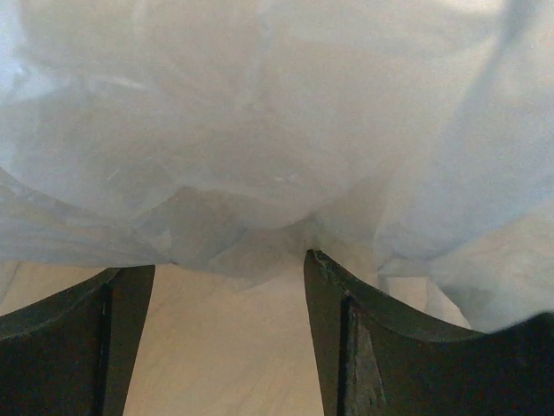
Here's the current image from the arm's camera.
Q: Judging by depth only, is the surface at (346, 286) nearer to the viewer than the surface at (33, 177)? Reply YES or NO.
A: YES
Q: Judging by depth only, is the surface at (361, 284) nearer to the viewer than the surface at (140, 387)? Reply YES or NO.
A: YES
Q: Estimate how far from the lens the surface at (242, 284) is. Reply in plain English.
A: The range from the camera to the surface at (242, 284) is 175 mm.
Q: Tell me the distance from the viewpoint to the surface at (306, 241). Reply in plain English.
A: Along the camera's viewing axis, the surface at (306, 241) is 182 mm out.
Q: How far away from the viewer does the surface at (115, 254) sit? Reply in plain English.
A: Along the camera's viewing axis, the surface at (115, 254) is 166 mm out.
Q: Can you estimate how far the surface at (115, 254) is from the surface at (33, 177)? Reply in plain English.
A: Taking depth into account, the surface at (33, 177) and the surface at (115, 254) are 50 mm apart.
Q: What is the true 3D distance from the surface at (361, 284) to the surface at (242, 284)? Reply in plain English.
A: The segment joining the surface at (361, 284) and the surface at (242, 284) has a length of 79 mm.
